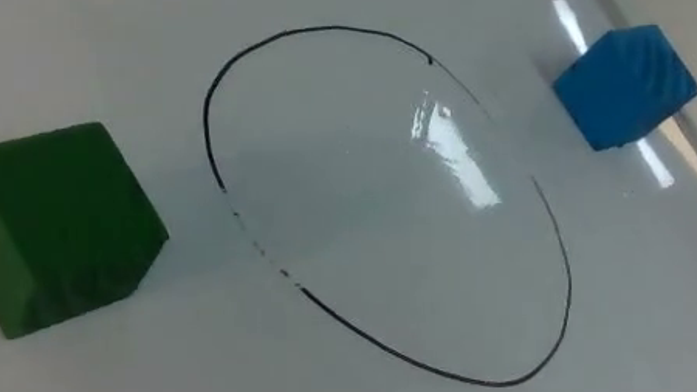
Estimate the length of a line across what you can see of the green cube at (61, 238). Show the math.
Actual span ~ 6.6 cm
Edge pixels: (14, 139), (95, 307)
Apparent span = sqrt((95 - 14)**2 + (307 - 139)**2) = 187 px
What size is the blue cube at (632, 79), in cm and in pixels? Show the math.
Actual span ~ 6.7 cm
Edge pixels: (573, 120), (674, 51)
Apparent span = sqrt((674 - 573)**2 + (120 - 51)**2) = 122 px
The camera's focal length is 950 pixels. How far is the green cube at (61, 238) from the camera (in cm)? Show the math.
Depth = focal length * actual span / apparent span = 950 * 6.6 / 187 = 33.5 cm
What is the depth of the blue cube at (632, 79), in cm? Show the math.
Depth = focal length * actual span / apparent span = 950 * 6.7 / 122 = 52.2 cm
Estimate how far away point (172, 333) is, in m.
0.37
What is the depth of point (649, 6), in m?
0.67
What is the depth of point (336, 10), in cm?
50.5
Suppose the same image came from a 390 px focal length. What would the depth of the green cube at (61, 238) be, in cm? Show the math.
Depth = focal length * actual span / apparent span = 390 * 6.6 / 187 = 13.8 cm
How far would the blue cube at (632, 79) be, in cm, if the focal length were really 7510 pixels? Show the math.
Depth = focal length * actual span / apparent span = 7510 * 6.7 / 122 = 412.4 cm
